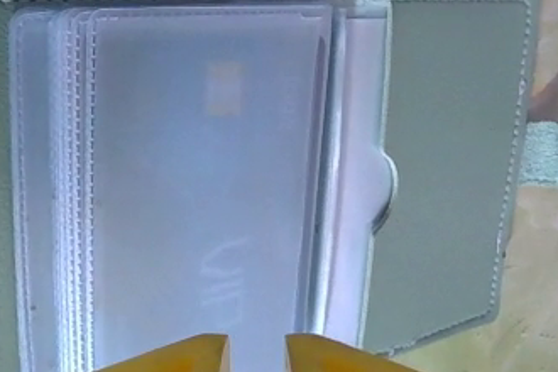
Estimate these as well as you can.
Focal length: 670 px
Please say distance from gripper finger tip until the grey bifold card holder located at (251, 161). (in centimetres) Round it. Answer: 5 centimetres
